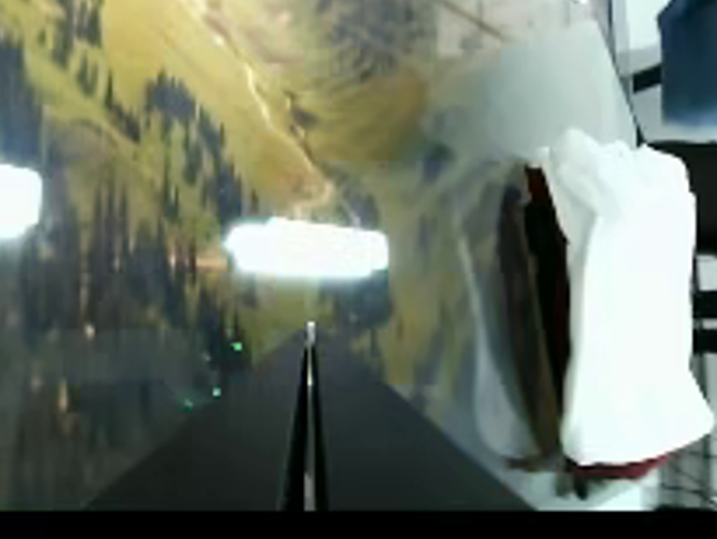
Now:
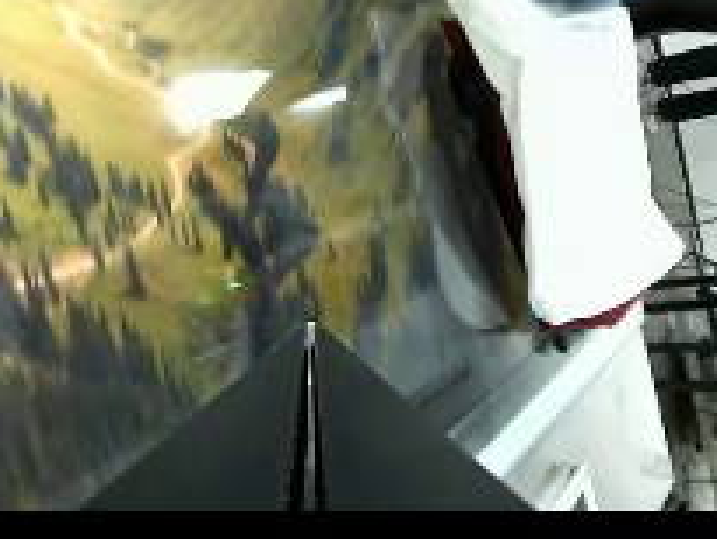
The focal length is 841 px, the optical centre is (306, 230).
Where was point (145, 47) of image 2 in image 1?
[297, 114]
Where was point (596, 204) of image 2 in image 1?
[635, 359]
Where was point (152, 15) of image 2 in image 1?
[306, 92]
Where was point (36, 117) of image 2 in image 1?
[212, 138]
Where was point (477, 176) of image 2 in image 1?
[530, 314]
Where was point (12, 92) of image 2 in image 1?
[200, 114]
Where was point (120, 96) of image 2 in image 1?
[272, 144]
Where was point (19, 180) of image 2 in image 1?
[190, 180]
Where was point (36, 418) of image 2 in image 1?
[158, 368]
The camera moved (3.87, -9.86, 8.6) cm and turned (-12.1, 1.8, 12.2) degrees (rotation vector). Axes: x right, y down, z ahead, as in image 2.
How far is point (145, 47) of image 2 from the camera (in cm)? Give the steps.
Match in image 1: (297, 114)
Lens distortion: small
With the camera's turn undone = (297, 114) rotated by (12.1, -1.8, -12.2) degrees = (224, -66)
Parallax in y = -66 − 47 = -113 px
Pixels from centre = -66 − 230 = -296 px
Depth = (focal length × move down − pixels from centre × move ahead) / parallax = (841 × (-9.86) − (-296) × 8.6) / (-113) = (-8292.26 − (-2545.6)) / (-113) = -5746.66 / (-113) = 50.9 cm
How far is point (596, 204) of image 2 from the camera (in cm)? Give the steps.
Match in image 1: (635, 359)
Lens distortion: small
With the camera's turn undone = (635, 359) rotated by (12.1, -1.8, -12.2) degrees = (605, 113)
Parallax in y = 113 − 204 = -91 px
Pixels from centre = 113 − 230 = -117 px
Depth = (focal length × move down − pixels from centre × move ahead) / parallax = (841 × (-9.86) − (-117) × 8.6) / (-91) = (-8292.26 − (-1006.2)) / (-91) = -7286.06 / (-91) = 80.1 cm
